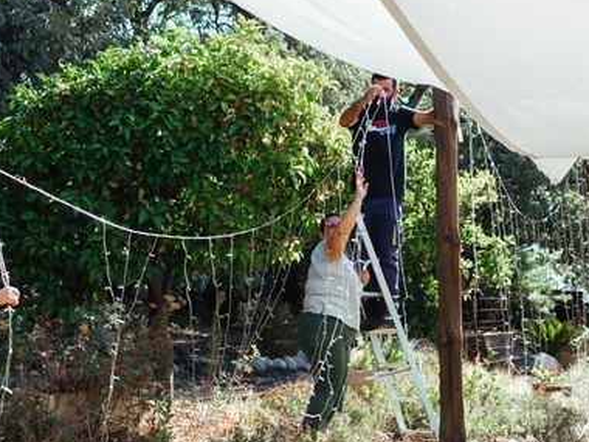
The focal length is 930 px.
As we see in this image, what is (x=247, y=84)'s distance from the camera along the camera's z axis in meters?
6.15

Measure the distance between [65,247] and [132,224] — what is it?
1.49ft

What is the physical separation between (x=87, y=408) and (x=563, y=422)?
156 inches

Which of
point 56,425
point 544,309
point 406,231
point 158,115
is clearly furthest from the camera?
point 544,309

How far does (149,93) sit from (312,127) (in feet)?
3.87

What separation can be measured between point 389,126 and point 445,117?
0.66 m

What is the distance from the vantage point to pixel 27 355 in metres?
5.81

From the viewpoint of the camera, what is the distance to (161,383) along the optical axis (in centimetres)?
582

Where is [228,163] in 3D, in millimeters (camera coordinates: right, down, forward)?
(-429, -373, 6019)

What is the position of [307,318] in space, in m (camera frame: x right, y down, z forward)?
(0.08, 0.60, 5.74)

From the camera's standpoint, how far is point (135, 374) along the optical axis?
17.9ft

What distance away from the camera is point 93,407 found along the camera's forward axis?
536 cm

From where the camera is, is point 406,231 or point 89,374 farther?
point 406,231

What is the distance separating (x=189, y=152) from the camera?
6032 mm

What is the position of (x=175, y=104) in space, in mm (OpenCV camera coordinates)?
(-777, -761, 6036)

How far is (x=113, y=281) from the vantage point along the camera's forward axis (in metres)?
5.92

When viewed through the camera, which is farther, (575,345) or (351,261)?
(575,345)

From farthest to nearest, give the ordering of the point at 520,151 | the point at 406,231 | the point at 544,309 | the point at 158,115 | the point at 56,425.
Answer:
the point at 544,309, the point at 406,231, the point at 158,115, the point at 56,425, the point at 520,151

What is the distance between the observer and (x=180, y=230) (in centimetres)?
617

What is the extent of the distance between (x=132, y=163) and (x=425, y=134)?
456 inches

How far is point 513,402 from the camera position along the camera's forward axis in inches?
291

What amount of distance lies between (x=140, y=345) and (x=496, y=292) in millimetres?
8231

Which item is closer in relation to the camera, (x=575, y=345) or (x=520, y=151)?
(x=520, y=151)
